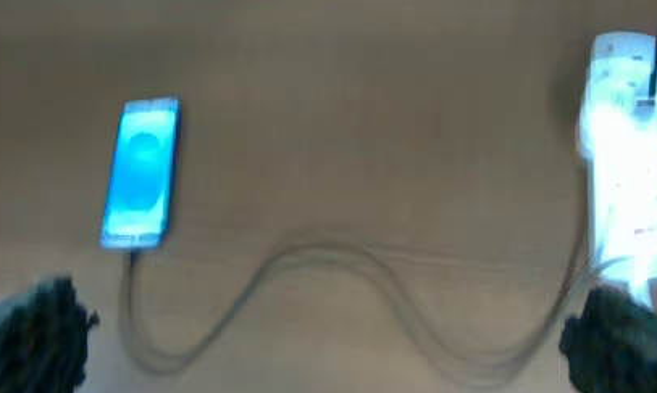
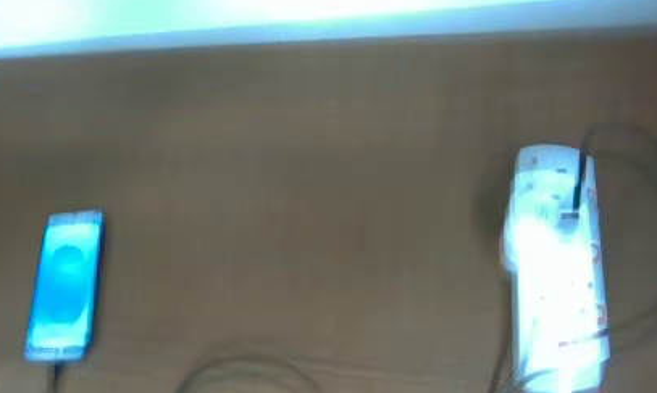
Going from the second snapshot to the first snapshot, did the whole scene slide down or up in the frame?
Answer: Up
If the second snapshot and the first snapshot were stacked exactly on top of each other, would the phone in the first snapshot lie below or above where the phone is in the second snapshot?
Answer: Above
